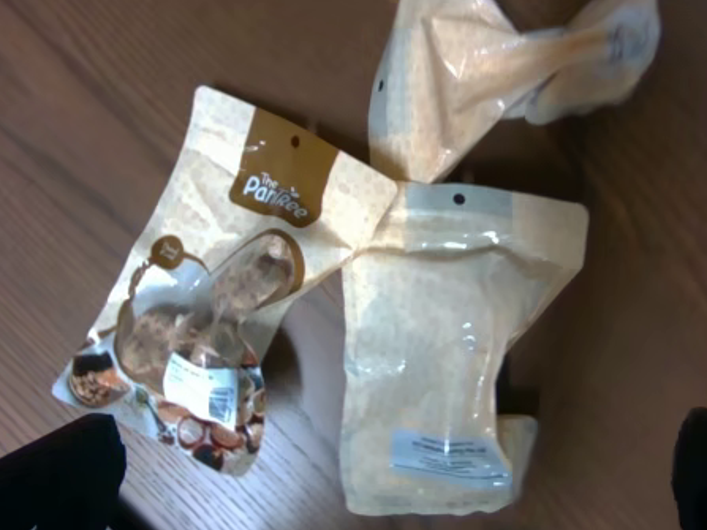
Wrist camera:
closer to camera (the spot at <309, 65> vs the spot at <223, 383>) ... spot at <223, 383>
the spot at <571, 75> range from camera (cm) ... 31
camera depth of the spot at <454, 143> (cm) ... 31
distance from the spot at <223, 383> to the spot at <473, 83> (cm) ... 24
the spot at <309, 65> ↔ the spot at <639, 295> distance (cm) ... 28
